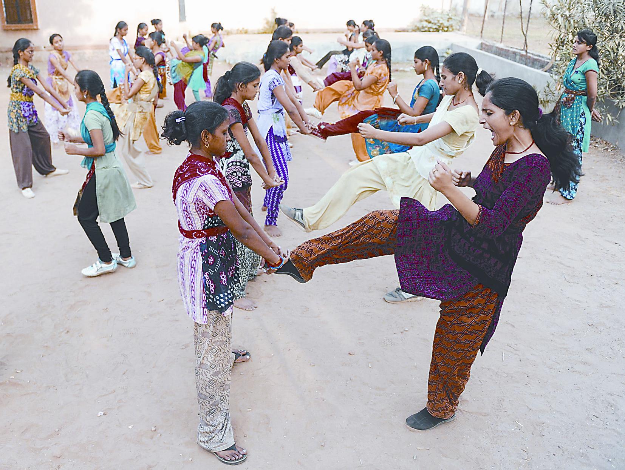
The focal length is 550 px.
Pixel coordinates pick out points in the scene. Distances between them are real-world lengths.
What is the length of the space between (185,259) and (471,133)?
2094mm

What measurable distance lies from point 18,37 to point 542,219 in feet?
47.5

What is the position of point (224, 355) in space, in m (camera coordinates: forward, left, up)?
(2.67, 0.43, -0.58)

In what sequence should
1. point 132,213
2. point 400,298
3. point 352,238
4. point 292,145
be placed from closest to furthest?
1. point 352,238
2. point 400,298
3. point 132,213
4. point 292,145

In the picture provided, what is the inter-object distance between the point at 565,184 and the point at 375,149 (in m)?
2.30

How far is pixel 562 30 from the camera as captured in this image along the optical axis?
28.8 ft

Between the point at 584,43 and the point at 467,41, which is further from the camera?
the point at 467,41

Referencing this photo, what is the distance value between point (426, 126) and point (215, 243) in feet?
9.61

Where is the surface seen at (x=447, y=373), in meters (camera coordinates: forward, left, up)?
(2.79, -0.68, -0.70)

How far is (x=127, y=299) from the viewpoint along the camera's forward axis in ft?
13.7

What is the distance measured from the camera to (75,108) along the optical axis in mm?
8242

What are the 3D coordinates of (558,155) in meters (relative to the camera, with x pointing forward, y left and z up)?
(2.46, -1.10, 0.36)

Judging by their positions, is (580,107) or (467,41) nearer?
(580,107)

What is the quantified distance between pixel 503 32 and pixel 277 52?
39.7ft

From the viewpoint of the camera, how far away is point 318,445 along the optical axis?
2.85 meters

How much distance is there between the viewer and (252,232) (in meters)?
2.45

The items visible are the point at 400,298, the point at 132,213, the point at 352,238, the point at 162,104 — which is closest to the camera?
the point at 352,238

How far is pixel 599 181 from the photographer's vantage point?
696 centimetres

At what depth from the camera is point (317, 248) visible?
2.71 meters

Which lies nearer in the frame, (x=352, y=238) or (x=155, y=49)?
(x=352, y=238)

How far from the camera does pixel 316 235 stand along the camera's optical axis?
17.4 feet

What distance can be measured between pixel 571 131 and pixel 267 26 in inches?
539

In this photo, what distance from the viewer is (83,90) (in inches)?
160
